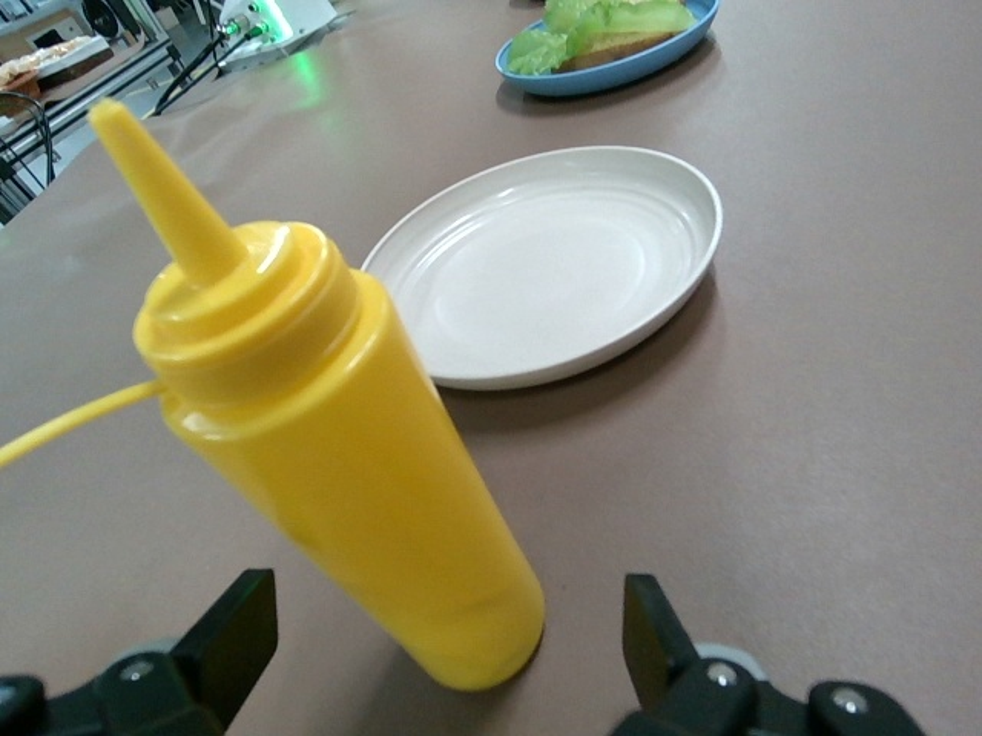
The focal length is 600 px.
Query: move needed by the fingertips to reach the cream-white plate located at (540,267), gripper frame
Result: Right 3.8 cm, up 9.7 cm, forward 17.8 cm.
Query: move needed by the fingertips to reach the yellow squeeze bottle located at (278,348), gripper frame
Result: Left 2.4 cm, up 7.1 cm, back 6.2 cm.
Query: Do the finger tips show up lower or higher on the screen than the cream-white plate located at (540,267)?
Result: Lower.
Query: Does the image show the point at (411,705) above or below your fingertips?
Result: Below.
